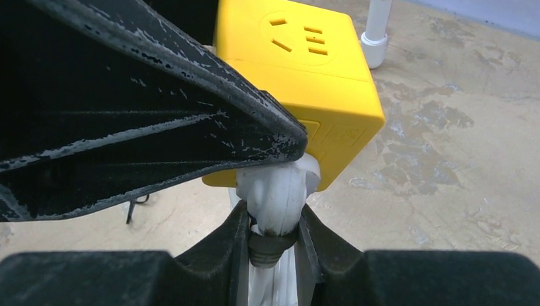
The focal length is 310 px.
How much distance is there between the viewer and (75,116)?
0.071 meters

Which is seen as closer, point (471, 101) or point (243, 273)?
point (243, 273)

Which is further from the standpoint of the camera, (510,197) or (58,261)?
(510,197)

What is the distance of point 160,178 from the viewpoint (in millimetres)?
90

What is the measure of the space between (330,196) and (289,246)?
0.759 ft

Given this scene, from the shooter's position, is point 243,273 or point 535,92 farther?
point 535,92

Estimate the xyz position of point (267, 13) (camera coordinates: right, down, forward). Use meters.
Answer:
(-0.001, -0.053, 0.116)

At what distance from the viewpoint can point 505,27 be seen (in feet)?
1.511

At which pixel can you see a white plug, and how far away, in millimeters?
[277,195], 107 millimeters

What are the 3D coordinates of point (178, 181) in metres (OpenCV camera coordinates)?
(-0.027, 0.009, 0.093)

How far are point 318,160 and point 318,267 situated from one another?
5.4 centimetres

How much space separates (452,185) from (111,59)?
0.350 m

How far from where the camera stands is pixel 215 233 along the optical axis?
101 mm

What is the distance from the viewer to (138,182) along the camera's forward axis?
0.291 feet

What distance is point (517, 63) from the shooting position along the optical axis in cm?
39.6

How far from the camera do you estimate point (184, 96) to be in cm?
7.3

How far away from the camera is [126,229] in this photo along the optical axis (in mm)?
356

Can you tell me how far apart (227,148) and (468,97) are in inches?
15.67
